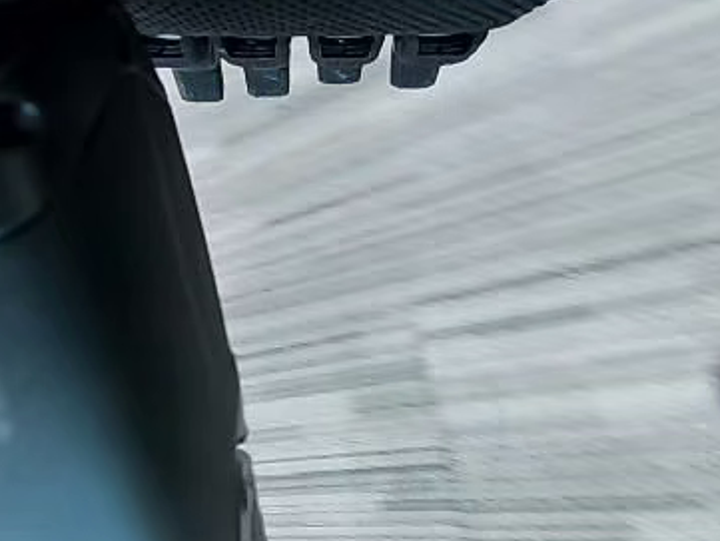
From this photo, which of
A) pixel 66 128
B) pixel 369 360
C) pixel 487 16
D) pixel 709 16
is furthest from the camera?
pixel 369 360

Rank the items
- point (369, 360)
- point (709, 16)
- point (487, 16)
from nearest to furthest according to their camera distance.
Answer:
point (487, 16), point (709, 16), point (369, 360)

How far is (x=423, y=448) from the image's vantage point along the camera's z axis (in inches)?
27.24

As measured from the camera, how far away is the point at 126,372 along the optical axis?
0.057 meters

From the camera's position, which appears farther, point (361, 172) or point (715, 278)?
point (361, 172)

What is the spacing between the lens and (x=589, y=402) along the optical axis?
60.8 centimetres

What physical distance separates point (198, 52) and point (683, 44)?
0.580 metres

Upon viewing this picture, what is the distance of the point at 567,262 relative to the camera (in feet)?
2.015

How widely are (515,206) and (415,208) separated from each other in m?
0.112

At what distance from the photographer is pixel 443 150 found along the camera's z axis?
26.55 inches

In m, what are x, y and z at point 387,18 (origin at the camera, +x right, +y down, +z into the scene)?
(0.004, -0.033, 0.077)

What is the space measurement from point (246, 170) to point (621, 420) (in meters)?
0.534

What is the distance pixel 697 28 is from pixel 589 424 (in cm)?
37.9

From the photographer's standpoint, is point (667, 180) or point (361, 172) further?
point (361, 172)

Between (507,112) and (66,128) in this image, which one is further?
(507,112)

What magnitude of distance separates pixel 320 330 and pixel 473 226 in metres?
0.234

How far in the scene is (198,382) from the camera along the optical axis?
6.7 centimetres

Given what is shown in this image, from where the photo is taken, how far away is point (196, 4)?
67mm

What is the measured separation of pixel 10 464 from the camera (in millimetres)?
55

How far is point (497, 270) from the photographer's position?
64.7 cm

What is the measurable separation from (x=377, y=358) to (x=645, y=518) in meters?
0.297

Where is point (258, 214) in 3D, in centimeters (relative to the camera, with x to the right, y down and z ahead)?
(-14.0, -7.6, 80.7)

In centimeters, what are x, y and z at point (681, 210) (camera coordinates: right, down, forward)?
(28.8, -5.5, 56.4)
